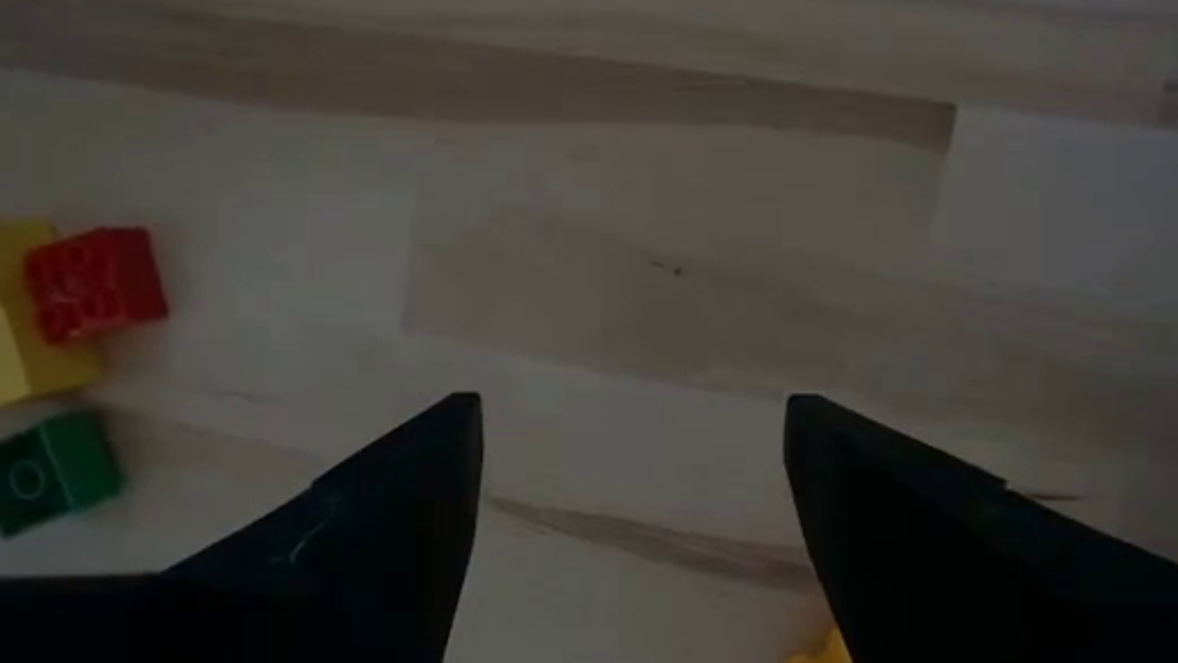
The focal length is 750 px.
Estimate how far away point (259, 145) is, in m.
0.244
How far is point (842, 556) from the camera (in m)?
0.089
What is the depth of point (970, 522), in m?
0.067
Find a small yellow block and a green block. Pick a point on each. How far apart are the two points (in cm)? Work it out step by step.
Small yellow block: at (5, 369), depth: about 23.2 cm
Green block: at (46, 472), depth: about 24.2 cm
Offset across the image: about 3.5 cm
Depth offset = 24.2 - 23.2 = 1.0 cm
Straight-line distance = sqrt(offset across the image^2 + depth offset^2) = sqrt(3.5^2 + 1.0^2) = 3.6 cm
